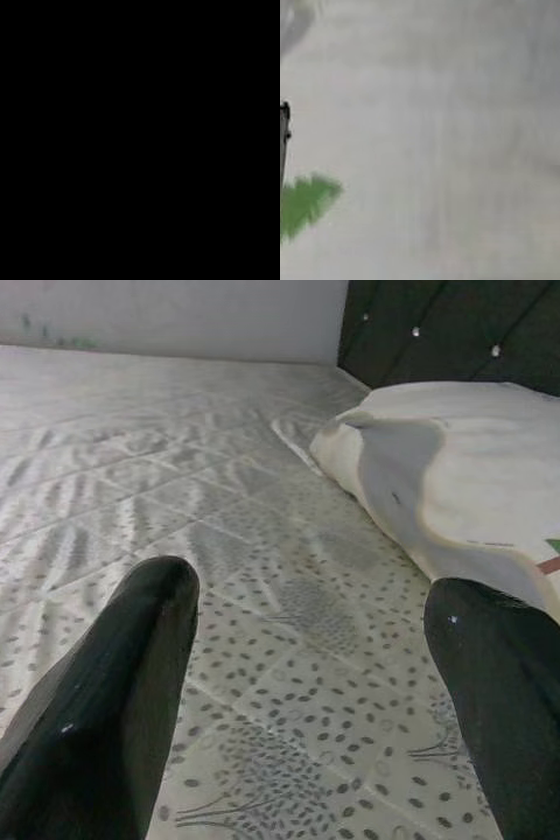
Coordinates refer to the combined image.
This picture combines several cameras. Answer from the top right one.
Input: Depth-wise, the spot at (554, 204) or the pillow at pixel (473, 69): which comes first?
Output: spot at (554, 204)
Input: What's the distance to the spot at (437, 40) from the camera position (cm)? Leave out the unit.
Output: 35.5
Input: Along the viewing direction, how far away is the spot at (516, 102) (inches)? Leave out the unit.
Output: 11.4
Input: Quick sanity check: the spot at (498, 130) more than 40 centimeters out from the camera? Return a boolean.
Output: false
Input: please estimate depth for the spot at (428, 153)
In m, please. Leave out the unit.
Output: 0.276
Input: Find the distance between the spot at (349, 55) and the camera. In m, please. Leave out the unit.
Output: 0.358
